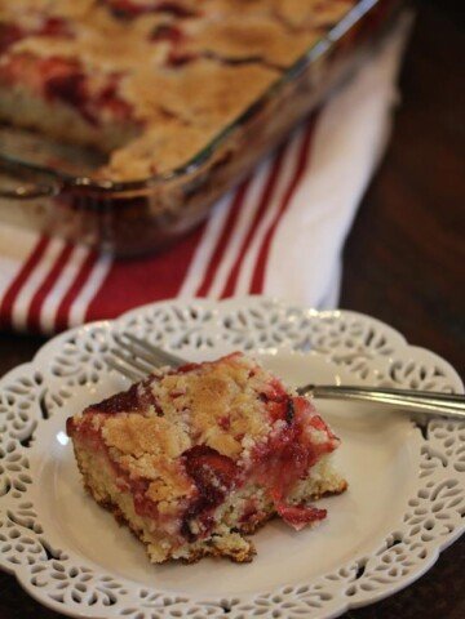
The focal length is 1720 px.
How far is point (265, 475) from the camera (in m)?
0.65
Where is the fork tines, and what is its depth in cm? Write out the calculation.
Position in the image: (138, 357)
Endpoints: (107, 355), (185, 363)
Size in the image = sqrt((185 - 107)^2 + (363 - 355)^2) = 78 px
Physical size ≈ 3.3 cm
Depth = focal length * physical size / size in the image = 1720 * 3.3 / 78 = 72.8 cm
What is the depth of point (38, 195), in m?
0.82
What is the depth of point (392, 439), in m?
0.69
